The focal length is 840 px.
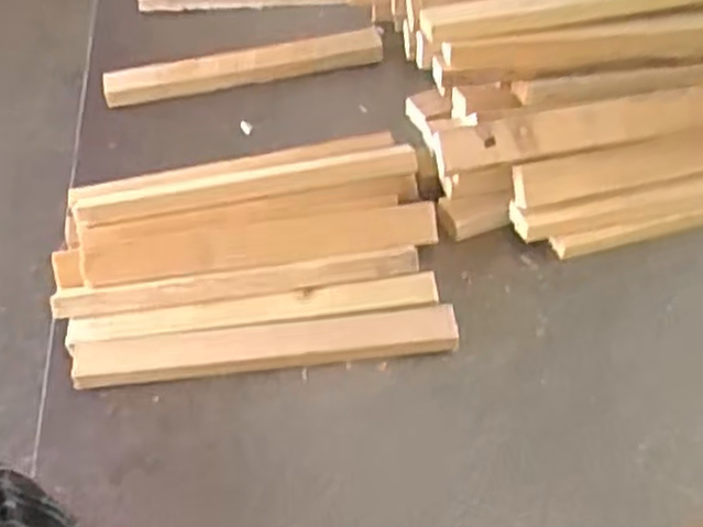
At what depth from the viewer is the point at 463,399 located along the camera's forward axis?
0.606 metres

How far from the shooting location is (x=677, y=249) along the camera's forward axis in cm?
72.3

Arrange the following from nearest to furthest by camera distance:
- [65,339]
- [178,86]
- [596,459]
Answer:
[596,459] → [65,339] → [178,86]

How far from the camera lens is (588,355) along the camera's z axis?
644 millimetres

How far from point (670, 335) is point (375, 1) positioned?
18.85 inches

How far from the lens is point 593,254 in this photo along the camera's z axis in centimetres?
71.3

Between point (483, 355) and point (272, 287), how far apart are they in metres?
0.172

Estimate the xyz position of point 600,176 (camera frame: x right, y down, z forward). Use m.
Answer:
(0.207, -0.072, 0.695)

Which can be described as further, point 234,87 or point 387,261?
point 234,87

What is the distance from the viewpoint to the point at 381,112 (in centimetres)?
82.8

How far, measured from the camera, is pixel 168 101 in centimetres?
84.6

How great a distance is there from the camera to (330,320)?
2.102 feet

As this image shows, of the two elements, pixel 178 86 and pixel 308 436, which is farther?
pixel 178 86

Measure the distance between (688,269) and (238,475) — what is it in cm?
41.2

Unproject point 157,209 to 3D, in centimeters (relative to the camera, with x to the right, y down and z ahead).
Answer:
(-16.1, -4.5, 69.8)

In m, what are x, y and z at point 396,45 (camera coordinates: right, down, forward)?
(0.049, -0.235, 0.904)

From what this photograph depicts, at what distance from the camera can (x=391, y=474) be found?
22.50 inches

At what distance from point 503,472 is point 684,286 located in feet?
0.815

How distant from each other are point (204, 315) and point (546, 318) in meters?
0.271

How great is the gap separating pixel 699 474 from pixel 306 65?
53.4 centimetres

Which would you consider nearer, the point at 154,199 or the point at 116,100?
the point at 154,199

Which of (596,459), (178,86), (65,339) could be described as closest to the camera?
(596,459)

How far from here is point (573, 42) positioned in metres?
0.705
